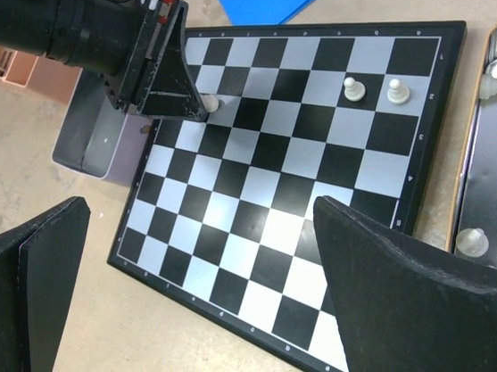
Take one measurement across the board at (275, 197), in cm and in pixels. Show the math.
Actual span ≈ 27.9 cm
Endpoints: (232, 330), (333, 25)
Span in the image = √((333 - 232)² + (330 - 25)²) = 321 px
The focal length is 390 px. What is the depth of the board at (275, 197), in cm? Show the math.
Distance from the camera = focal length × actual span / span in the image = 390 × 27.9 / 321 = 33.9 cm
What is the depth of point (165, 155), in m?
0.42
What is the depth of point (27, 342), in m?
0.10
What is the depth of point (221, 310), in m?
0.33
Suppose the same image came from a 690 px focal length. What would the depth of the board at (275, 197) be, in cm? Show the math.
Distance from the camera = focal length × actual span / span in the image = 690 × 27.9 / 321 = 60.0 cm
